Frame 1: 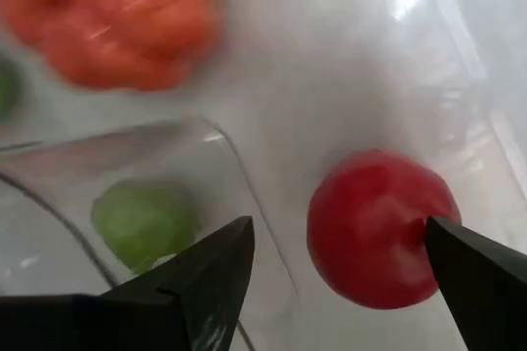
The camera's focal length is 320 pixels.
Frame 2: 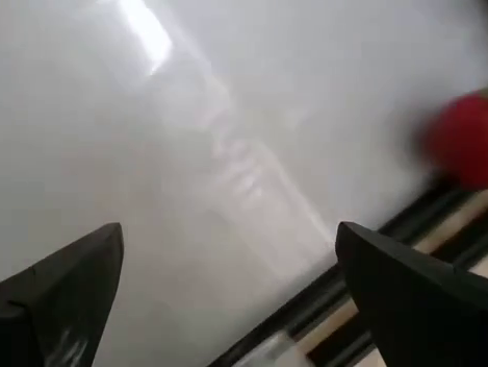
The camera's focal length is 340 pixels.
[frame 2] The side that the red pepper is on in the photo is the right.
